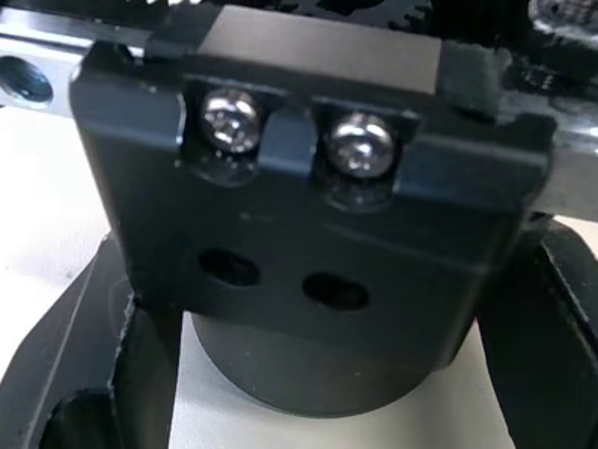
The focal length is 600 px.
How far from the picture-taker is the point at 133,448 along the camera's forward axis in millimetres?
64

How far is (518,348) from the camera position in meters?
0.07

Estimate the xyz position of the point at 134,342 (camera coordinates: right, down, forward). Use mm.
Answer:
(-18, 13, 63)

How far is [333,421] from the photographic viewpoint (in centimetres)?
9.3

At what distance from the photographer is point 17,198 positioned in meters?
0.11

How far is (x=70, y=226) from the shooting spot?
109mm

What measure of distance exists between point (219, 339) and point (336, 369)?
0.02 metres

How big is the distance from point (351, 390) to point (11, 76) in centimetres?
5.8

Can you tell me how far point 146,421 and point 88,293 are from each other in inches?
0.63

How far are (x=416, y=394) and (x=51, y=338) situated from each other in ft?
0.19

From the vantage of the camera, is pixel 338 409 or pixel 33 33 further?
pixel 338 409

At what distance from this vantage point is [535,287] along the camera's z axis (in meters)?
0.07

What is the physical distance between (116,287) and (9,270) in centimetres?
4.7

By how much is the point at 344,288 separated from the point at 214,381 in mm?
48

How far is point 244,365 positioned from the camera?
0.08m

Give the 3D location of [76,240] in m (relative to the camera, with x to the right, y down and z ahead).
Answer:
(-0.041, 0.003, 0.107)

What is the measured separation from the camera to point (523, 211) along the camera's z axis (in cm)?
4.6

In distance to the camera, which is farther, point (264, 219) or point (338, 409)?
point (338, 409)

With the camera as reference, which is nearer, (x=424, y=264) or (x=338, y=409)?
(x=424, y=264)

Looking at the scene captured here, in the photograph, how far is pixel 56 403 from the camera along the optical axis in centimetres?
5.6

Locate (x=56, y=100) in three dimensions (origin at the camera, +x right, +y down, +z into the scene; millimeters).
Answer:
(-26, -13, 60)
